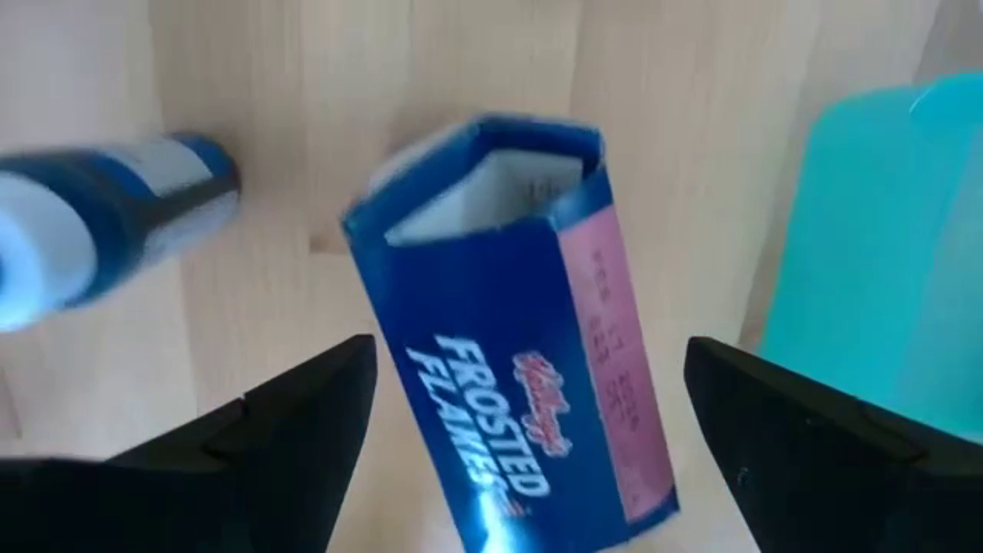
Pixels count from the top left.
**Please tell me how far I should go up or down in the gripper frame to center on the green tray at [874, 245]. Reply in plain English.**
You need 0.6 cm up.

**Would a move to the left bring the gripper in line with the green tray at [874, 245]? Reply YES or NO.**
NO

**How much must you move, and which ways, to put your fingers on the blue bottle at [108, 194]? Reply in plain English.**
Head 9.3 cm to the left, 3.4 cm up and 1.1 cm forward.

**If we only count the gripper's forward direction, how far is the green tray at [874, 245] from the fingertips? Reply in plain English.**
Estimated 6.4 cm.

